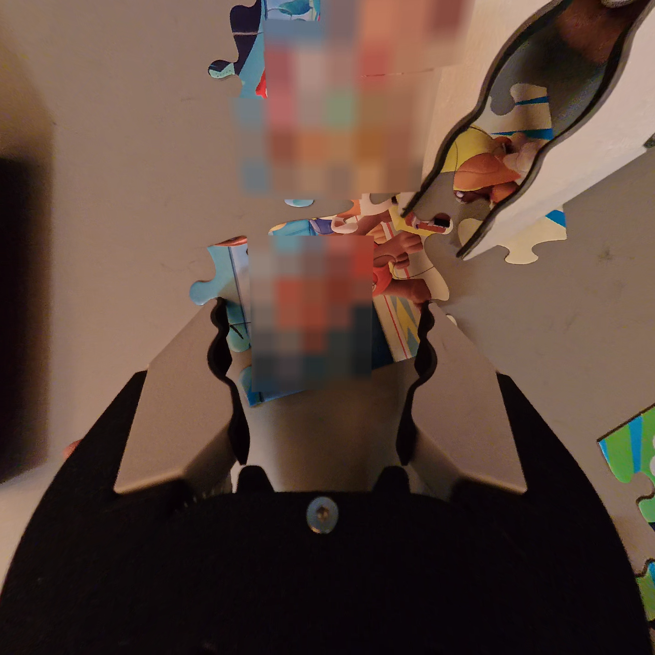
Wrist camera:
distance camera to the spot at (481, 118) ... 15.5cm.
larger camera distance the spot at (501, 311) or the spot at (585, 112) ... The spot at (501, 311).
range to the spot at (247, 482) ... 5.8cm.
the spot at (144, 205) depth value ... 14.9cm.
the spot at (519, 335) distance from lens ... 15.0cm.
